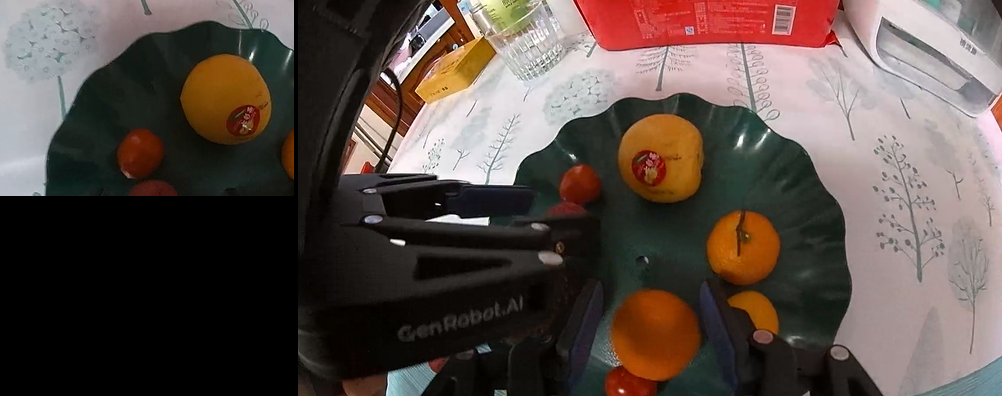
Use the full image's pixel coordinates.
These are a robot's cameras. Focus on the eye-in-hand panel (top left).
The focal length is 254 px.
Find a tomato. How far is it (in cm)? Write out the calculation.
Pixel: (139, 153)
Opposite edges: (123, 174), (155, 134)
Apparent size = √((155 - 123)² + (174 - 134)²) = 51 px
Real size ≈ 3.0 cm
Depth = focal length × real size / apparent size = 254 × 3.0 / 51 = 14.9 cm
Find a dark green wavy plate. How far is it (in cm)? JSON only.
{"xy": [96, 115], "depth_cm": 15.4}
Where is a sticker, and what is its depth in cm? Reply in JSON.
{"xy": [243, 121], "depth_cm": 13.2}
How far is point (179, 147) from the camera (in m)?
0.167
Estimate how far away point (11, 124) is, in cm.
16.8
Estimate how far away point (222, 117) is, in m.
0.133
